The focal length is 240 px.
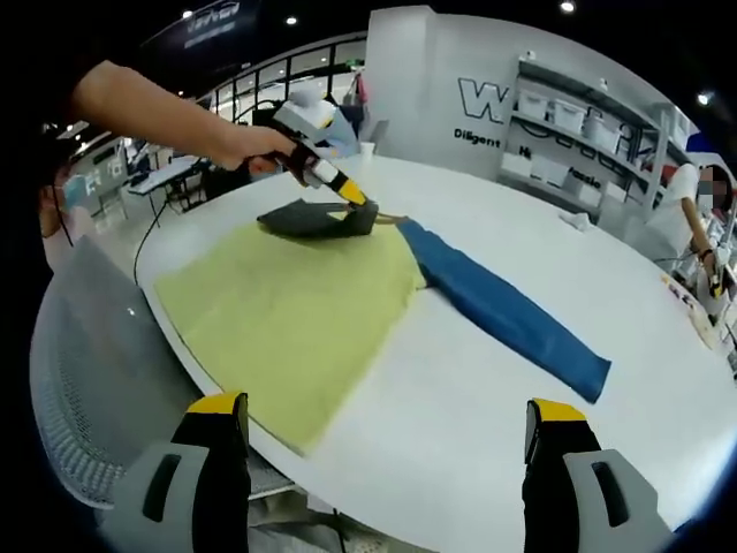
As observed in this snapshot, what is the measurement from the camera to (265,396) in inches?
7.27

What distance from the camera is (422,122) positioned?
2255mm

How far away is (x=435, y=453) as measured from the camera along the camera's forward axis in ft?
0.53

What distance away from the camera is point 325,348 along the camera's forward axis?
0.770 ft

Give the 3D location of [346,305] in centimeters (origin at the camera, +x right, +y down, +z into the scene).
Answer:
(-4.3, 2.2, 28.5)

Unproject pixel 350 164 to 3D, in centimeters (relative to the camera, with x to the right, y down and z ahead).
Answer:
(-13.6, -52.6, 94.0)

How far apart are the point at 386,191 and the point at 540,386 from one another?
1.952 ft

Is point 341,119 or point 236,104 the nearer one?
point 341,119

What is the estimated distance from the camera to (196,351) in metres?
0.20

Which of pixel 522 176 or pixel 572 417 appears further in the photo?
pixel 522 176

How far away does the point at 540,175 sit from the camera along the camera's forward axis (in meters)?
1.75

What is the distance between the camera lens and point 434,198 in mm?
636

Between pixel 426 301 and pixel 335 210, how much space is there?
314mm

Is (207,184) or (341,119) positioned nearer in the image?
(207,184)

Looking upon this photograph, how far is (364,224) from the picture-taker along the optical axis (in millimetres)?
391

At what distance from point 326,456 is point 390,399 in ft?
0.25

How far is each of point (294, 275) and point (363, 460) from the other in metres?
0.25
